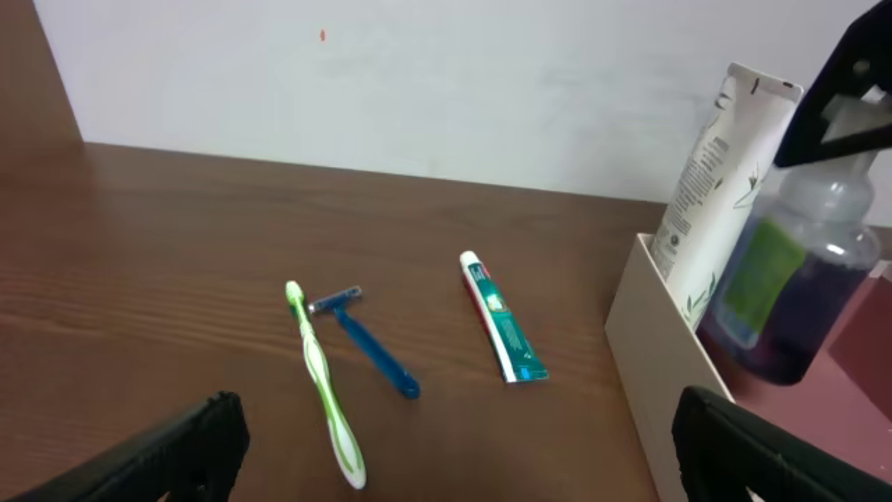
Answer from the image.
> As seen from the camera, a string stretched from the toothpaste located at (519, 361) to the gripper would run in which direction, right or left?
Left
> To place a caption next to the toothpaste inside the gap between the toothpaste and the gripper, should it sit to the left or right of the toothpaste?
Left
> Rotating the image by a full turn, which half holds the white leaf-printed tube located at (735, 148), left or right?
Right
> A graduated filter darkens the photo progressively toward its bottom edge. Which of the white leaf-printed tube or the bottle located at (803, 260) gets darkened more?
The bottle
